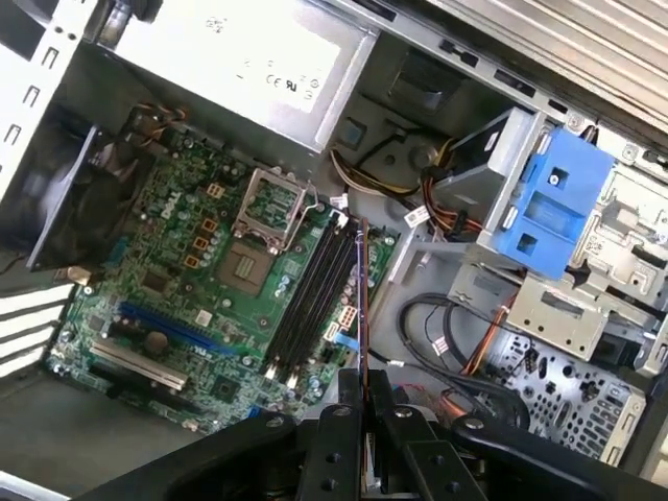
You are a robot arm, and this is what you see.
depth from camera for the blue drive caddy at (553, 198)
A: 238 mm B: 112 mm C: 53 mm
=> A
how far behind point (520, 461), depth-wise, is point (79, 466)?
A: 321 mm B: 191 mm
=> B
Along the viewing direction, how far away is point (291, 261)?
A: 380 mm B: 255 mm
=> A
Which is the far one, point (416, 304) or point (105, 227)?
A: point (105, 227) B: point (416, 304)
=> B
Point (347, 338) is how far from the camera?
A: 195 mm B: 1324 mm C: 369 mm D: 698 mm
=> C
